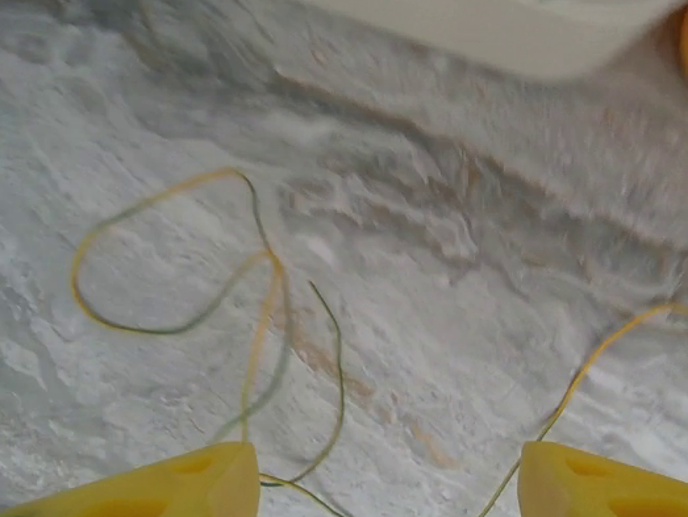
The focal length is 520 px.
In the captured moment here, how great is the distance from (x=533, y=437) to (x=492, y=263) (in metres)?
0.087

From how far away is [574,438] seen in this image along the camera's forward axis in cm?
24.1

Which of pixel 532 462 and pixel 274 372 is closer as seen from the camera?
pixel 532 462

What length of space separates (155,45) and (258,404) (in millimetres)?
195

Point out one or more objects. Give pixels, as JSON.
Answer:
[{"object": "strand", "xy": [571, 387]}]

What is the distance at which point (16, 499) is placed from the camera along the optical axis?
258 mm

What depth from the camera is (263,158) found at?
0.885ft

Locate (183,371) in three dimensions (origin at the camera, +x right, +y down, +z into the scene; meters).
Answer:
(-0.079, 0.056, 0.260)

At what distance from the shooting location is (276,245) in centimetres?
26.4

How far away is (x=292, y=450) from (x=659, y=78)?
0.267m

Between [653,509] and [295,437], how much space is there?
0.666 feet

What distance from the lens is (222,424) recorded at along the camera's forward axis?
25.5 centimetres

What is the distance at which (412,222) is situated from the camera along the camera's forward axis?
0.853 ft

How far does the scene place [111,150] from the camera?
277mm

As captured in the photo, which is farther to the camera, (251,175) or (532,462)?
(251,175)

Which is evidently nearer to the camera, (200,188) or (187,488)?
(187,488)

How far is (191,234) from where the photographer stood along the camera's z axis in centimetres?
26.8

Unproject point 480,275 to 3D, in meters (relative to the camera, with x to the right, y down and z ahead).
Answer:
(0.068, 0.009, 0.254)
